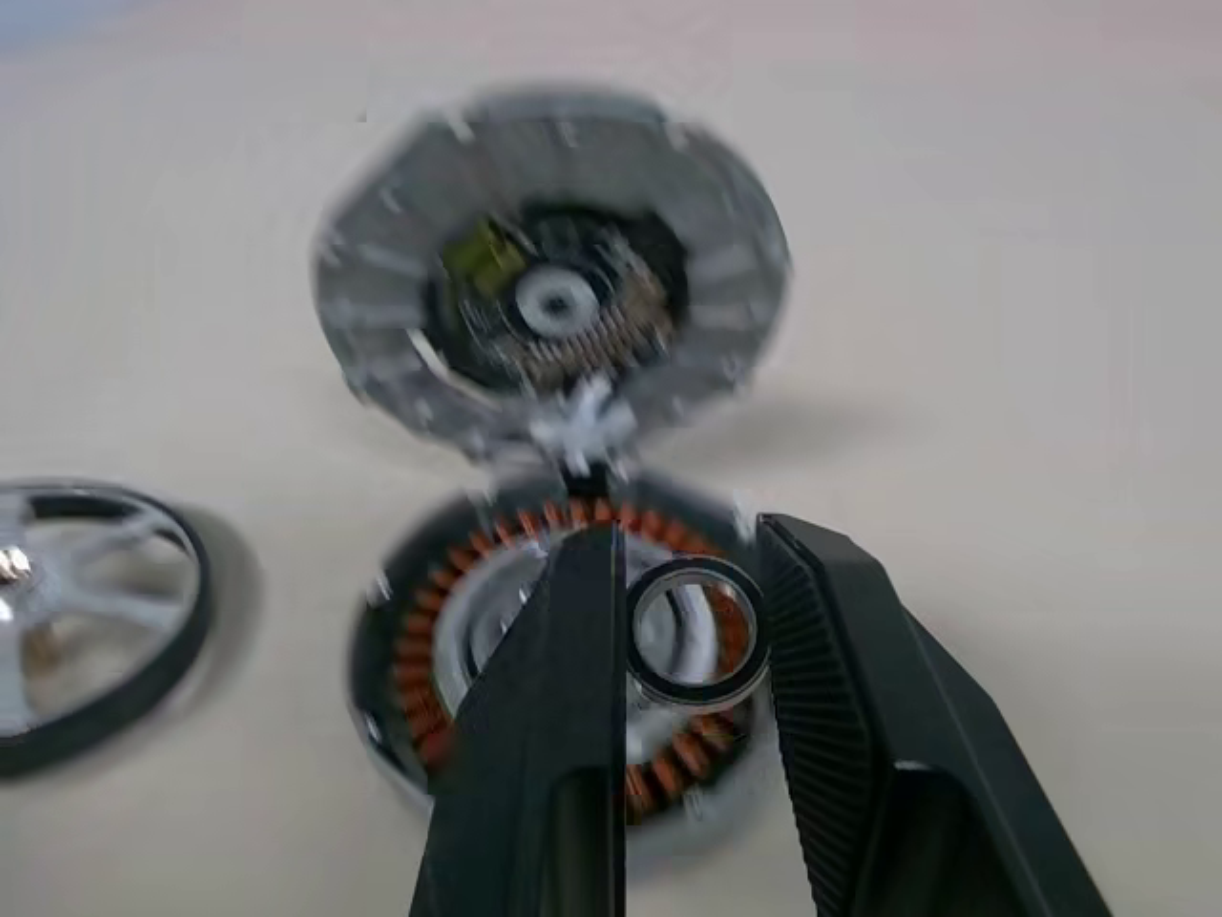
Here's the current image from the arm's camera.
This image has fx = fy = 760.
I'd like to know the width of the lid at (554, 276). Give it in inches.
approx. 3.5 inches
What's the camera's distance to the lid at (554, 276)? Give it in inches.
approx. 5.9 inches
